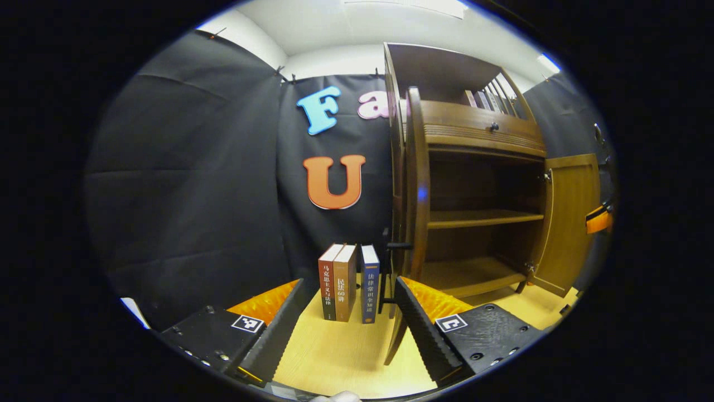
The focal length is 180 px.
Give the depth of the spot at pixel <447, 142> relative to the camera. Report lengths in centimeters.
36.0

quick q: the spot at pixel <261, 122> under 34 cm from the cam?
no

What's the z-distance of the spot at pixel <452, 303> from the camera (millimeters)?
86

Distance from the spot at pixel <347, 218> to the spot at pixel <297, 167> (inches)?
15.1

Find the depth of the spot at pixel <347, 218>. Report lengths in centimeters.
86.7

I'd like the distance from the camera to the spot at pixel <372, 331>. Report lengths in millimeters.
388

